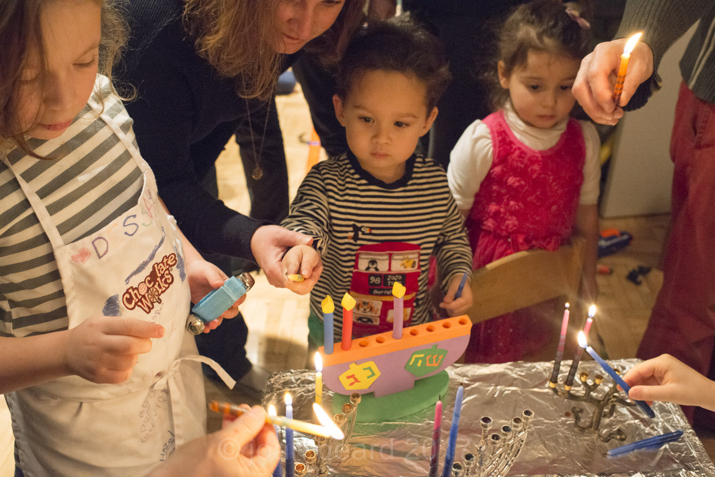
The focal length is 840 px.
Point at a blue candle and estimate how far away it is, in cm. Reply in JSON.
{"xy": [613, 374], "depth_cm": 101.7}
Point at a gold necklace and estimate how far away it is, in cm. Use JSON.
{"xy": [253, 143], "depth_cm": 146.7}
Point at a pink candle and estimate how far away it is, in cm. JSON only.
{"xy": [579, 350], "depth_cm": 109.9}
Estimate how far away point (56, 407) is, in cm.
95.9
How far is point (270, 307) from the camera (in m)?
1.875
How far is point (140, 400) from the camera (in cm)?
100.7
